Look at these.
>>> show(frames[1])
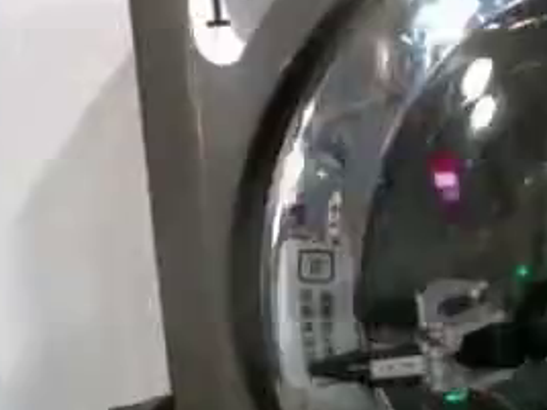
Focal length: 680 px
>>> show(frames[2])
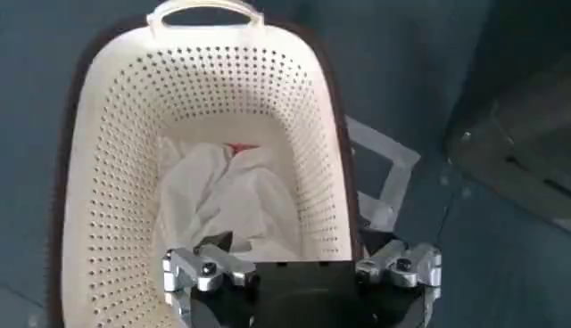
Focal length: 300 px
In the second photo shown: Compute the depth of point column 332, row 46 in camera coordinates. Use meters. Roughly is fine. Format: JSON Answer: {"estimate_m": 0.65}
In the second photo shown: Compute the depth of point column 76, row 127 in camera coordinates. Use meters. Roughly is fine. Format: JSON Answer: {"estimate_m": 0.33}
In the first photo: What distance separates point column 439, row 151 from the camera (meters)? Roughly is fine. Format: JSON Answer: {"estimate_m": 0.50}
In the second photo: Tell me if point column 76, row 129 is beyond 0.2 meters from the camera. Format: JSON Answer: {"estimate": true}
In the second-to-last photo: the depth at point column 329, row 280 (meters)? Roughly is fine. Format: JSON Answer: {"estimate_m": 0.46}
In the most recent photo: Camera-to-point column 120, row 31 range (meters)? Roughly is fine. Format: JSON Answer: {"estimate_m": 0.35}
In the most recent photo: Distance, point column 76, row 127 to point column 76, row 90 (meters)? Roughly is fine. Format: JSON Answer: {"estimate_m": 0.04}
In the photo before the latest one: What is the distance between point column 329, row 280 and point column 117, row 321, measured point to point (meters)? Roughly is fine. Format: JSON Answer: {"estimate_m": 0.88}
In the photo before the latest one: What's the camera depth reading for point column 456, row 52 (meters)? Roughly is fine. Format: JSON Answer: {"estimate_m": 0.48}
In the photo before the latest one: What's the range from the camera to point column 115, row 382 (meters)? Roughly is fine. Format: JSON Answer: {"estimate_m": 1.27}
